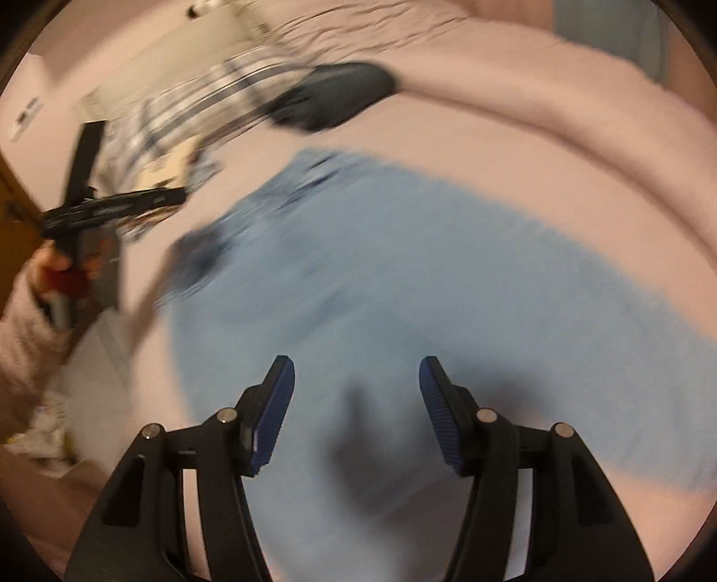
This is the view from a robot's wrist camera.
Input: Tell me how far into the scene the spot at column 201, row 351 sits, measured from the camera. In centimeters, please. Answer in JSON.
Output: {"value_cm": 22.5}
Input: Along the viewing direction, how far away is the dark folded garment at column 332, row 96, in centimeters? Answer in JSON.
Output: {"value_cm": 36.7}
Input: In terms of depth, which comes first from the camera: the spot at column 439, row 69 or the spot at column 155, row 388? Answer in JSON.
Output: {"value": "spot at column 155, row 388"}
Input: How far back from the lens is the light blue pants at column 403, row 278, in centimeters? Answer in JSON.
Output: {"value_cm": 21.4}
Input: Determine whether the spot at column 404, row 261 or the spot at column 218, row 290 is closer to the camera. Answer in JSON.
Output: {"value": "spot at column 404, row 261"}
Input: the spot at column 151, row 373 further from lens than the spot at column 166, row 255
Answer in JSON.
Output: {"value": false}
